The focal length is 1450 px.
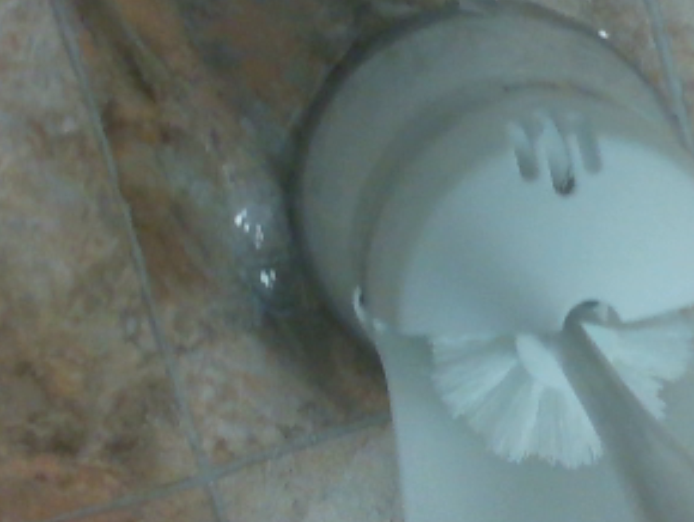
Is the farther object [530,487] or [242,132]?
[242,132]

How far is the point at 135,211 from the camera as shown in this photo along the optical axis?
0.51 metres

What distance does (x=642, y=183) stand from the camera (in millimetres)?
331

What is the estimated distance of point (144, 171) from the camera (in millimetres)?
505

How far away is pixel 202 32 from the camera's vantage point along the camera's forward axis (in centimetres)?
49.6

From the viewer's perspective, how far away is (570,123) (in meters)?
0.34

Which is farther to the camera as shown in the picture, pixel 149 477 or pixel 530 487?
pixel 149 477

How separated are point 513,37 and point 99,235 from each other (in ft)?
0.53

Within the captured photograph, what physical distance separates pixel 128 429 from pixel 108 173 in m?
0.09

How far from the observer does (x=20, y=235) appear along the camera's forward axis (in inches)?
20.06

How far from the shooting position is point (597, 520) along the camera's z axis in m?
0.39

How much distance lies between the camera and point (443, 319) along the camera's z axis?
33.2 centimetres

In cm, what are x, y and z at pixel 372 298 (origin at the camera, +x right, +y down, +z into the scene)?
(0.6, 0.9, 35.4)

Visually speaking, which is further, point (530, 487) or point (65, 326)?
point (65, 326)

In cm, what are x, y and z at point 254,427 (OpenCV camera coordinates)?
(-3.2, 5.8, 52.1)

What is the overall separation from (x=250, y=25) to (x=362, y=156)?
8.2cm

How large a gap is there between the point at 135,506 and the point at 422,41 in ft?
0.64

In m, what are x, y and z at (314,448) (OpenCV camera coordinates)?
(-0.011, 0.066, 0.523)

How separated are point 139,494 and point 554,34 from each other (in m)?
0.22

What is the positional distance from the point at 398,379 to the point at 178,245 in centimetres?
13.3

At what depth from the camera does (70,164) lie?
0.50 metres
